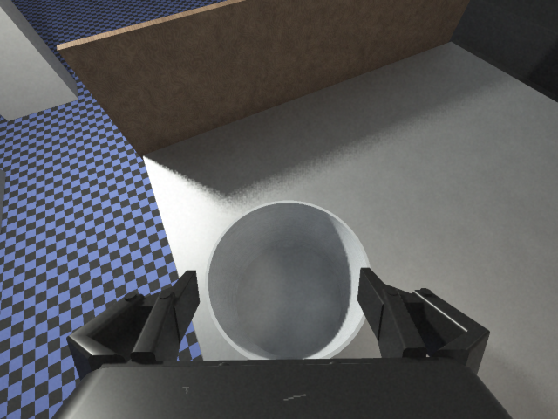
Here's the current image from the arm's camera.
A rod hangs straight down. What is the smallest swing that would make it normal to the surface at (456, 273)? 0°
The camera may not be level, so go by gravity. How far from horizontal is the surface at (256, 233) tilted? 89°
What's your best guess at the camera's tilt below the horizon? 60°
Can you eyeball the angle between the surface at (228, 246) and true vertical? 0°
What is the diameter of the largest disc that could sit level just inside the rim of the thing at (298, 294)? 20.2 cm
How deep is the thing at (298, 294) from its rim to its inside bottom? 16.7 cm
